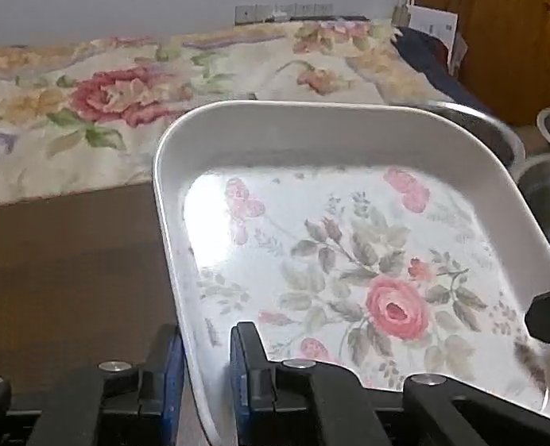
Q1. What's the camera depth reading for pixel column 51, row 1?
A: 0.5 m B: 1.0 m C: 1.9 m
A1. C

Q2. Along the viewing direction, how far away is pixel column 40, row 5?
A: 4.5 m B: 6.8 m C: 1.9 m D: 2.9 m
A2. C

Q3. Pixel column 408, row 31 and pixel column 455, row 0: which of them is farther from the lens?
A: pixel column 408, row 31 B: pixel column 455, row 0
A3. B

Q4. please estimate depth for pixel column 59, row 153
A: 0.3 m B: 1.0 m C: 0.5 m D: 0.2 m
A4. B

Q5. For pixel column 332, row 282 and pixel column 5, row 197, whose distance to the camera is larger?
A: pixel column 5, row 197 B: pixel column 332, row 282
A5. A

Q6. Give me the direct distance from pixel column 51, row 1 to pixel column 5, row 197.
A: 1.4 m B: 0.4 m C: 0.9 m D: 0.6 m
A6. A

